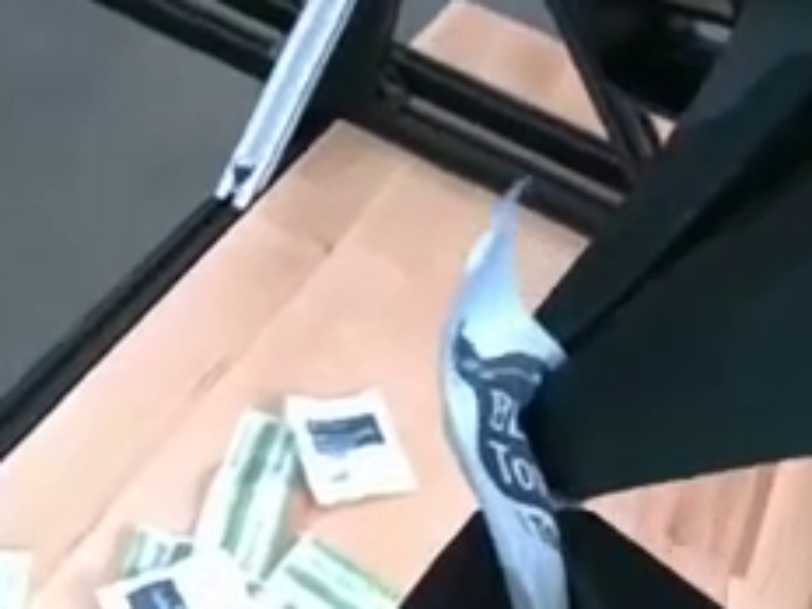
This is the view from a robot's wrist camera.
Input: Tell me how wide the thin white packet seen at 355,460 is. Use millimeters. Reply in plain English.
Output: Somewhere near 50mm.
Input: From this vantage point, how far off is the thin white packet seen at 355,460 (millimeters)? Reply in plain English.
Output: About 530mm from the camera.
